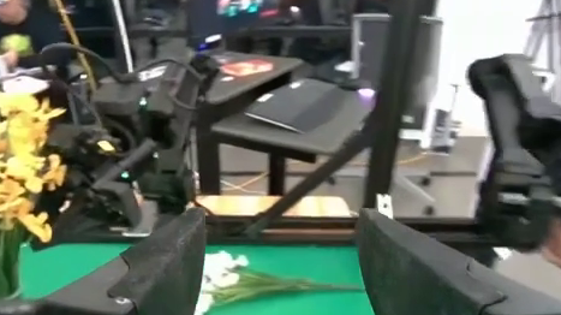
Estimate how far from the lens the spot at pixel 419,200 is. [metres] roughly 2.692 metres
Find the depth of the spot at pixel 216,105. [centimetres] roughly 109.8 centimetres
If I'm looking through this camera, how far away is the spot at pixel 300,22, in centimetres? roughly 356.5 centimetres
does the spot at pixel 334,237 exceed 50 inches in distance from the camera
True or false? false
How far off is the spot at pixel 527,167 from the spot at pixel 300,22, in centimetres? roughly 315.0 centimetres
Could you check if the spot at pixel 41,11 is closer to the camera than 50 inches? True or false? false
